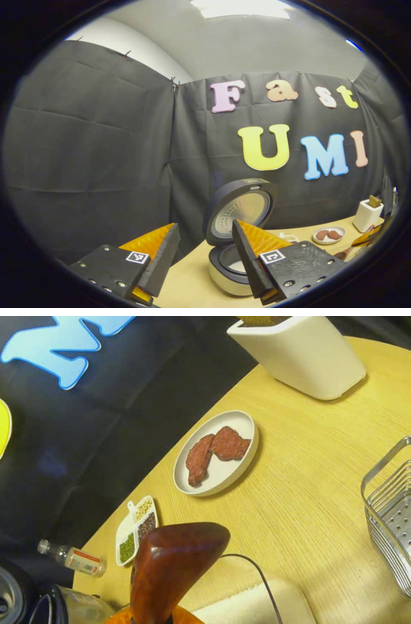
camera-to-point (324, 383) distance: 293 millimeters
point (122, 578) z-depth: 450 millimeters
spatial distance the dark wooden spoon @ (170, 571) to point (141, 621): 44 millimeters
point (141, 621) distance from viewpoint: 83 millimeters
camera depth of the dark wooden spoon @ (170, 571): 71 millimeters
camera-to-point (312, 576) distance: 214 millimeters
depth to point (53, 613): 208 millimeters
point (231, 569) depth from viewpoint: 294 millimeters
